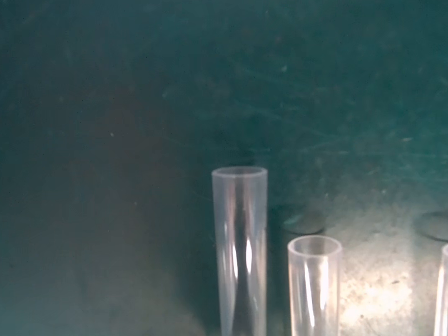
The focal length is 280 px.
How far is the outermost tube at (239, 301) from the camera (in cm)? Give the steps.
Real span: about 1.5 cm
Opposite edges: (220, 301), (266, 301)
Span in the image = 266 - 220 = 46 px
Distance from the camera = focal length * real span / span in the image = 280 * 1.5 / 46 = 9.1 cm
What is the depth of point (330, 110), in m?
0.078
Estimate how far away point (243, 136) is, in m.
0.081
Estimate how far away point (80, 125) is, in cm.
8.4
